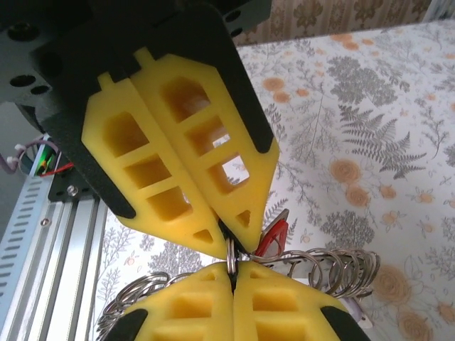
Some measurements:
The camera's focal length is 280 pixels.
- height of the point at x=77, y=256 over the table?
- It's 0.0 inches up.
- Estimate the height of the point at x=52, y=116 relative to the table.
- Its height is 10.4 inches.
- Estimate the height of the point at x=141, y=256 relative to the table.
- It's 0.0 inches up.
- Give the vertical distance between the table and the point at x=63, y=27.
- It's 11.0 inches up.
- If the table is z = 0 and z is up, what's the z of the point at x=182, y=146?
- It's 10.0 inches up.
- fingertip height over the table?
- The drop is 8.3 inches.
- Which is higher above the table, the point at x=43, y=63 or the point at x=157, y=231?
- It's the point at x=43, y=63.
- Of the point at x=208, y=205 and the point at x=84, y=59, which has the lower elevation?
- The point at x=208, y=205 is lower.
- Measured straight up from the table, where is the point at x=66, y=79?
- Its height is 10.7 inches.
